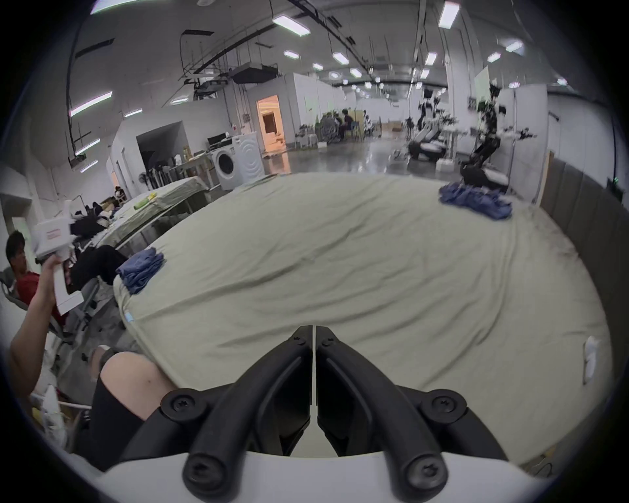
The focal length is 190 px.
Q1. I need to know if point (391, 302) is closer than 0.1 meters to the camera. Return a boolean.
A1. False

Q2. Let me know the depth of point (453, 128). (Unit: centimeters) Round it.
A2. 234 centimeters.

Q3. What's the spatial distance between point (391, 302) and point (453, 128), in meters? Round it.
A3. That's roughly 4.01 meters.

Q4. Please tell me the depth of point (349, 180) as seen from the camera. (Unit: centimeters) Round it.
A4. I'd estimate 89 centimeters.

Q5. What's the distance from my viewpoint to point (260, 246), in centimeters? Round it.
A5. About 52 centimeters from the camera.

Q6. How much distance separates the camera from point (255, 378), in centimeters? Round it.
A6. Somewhere near 6 centimeters.

